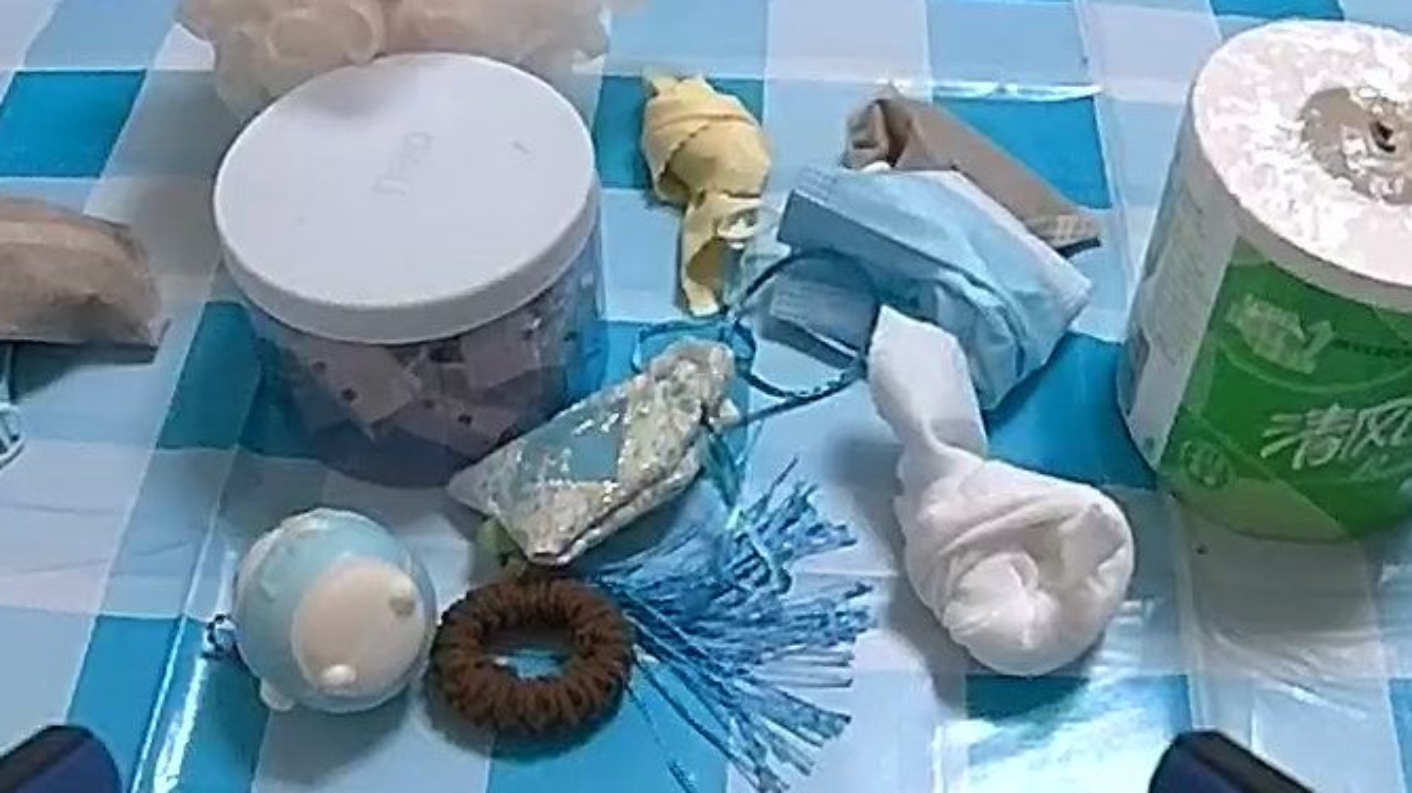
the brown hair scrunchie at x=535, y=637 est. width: 46 mm.
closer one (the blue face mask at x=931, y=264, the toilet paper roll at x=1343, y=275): The toilet paper roll.
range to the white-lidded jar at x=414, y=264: 368 mm.
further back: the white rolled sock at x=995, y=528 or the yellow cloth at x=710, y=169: The yellow cloth.
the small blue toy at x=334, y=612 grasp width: 47 mm.
